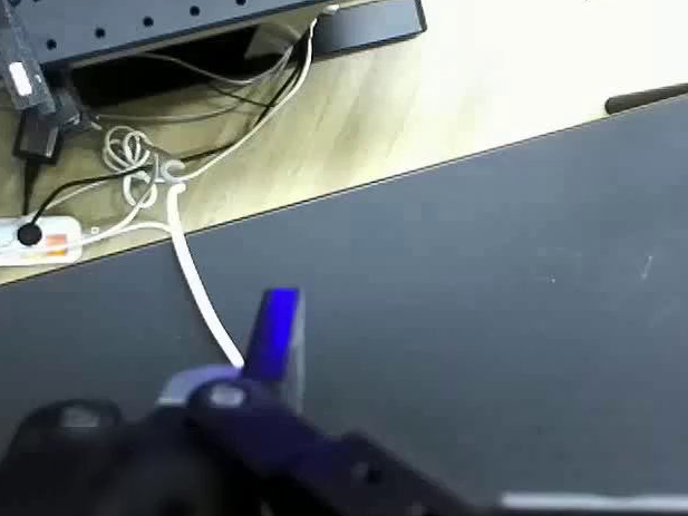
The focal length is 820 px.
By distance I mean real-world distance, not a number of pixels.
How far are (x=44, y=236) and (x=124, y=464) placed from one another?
1295 mm

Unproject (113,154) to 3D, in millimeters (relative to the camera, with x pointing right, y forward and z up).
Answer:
(-389, 1393, 176)

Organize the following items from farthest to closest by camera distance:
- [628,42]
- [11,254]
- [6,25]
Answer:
[628,42], [11,254], [6,25]

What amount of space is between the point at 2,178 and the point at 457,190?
3.001ft

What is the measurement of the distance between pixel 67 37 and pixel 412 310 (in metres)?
0.349

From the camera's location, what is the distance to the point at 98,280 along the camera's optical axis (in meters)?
0.659

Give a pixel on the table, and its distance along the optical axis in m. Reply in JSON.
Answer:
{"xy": [658, 252], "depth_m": 0.746}

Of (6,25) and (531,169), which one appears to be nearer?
(6,25)

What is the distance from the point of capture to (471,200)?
70.8 cm

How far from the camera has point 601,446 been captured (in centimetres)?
75.4

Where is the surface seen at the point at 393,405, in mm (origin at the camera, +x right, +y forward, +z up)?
(43, 713, -128)

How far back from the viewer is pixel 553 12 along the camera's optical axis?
5.185 ft

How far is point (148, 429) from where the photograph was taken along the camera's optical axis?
11.8 cm

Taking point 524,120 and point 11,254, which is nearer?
point 11,254

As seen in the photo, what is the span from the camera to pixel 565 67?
159.5 cm

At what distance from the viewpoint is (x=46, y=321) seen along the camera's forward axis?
654 mm

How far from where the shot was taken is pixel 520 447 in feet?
2.425

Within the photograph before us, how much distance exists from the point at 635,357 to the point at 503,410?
13.6 centimetres
